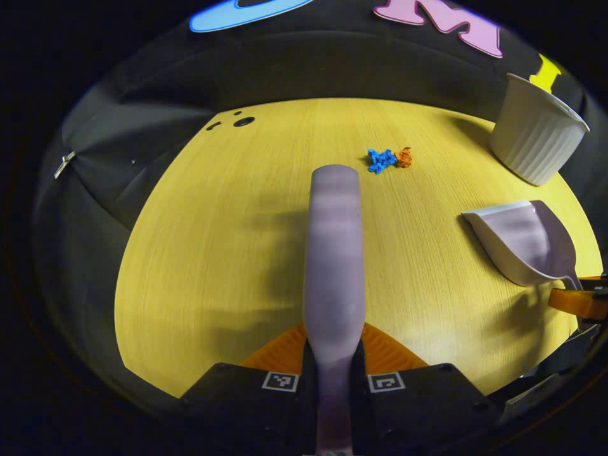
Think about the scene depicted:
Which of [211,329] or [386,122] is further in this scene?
[386,122]

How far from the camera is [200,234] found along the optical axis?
0.817 ft

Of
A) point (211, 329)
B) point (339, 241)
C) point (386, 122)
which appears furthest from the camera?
point (386, 122)

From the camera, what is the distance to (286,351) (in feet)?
0.311

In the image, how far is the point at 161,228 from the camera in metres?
0.268

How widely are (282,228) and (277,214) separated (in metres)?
0.025

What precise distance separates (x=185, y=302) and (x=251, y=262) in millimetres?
103

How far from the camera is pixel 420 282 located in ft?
0.588

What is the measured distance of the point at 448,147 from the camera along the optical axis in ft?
1.009

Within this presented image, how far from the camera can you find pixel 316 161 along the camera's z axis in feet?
0.994

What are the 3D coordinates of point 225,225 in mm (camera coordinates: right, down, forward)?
(-103, -4, 251)

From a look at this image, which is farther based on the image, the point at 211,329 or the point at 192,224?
the point at 192,224

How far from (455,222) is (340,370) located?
0.800 ft

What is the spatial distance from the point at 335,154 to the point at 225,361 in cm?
35.8

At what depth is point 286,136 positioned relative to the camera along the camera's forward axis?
360mm

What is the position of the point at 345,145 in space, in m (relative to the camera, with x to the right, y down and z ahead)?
(0.068, -0.164, 0.323)

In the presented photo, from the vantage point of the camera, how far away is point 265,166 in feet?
1.016

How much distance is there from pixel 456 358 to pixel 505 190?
34.9 cm

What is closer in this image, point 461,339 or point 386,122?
point 461,339

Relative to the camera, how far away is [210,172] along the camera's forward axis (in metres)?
0.325

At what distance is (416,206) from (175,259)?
33.2cm

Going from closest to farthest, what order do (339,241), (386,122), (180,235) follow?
(339,241) < (180,235) < (386,122)

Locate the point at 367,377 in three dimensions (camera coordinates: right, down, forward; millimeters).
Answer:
(24, 74, 62)
